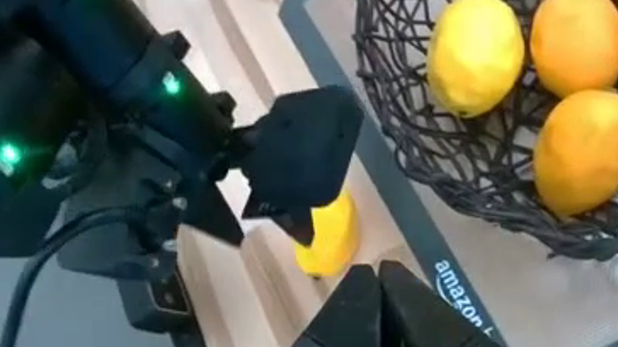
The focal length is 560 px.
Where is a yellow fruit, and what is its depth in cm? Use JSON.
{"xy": [477, 46], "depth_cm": 36.0}
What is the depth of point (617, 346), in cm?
33.8
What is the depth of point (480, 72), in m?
0.36
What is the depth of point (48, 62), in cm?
20.9
